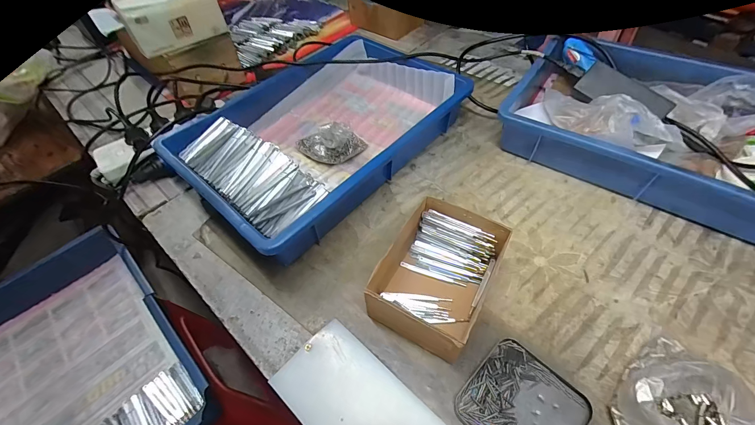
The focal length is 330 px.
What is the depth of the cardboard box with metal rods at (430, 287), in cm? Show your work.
Endpoints: (461, 207), (406, 338)
True span ≈ 16.5 cm
Span in the image = √((461 - 406)² + (338 - 207)²) = 142 px
Distance from the camera = focal length · true span / span in the image = 330 · 16.5 / 142 = 38.3 cm
